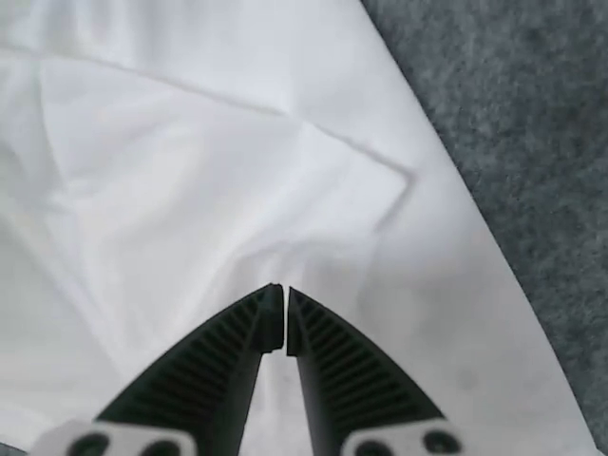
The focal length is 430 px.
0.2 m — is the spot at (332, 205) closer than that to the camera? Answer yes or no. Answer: Yes
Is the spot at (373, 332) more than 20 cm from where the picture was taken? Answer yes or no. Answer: No
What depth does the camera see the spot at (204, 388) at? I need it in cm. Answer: Somewhere near 8.9 cm.
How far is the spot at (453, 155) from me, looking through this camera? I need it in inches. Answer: 5.5 in from the camera.
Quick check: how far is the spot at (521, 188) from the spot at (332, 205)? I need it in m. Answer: ~0.064 m
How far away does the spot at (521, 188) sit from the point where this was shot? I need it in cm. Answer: It's 14.5 cm away.
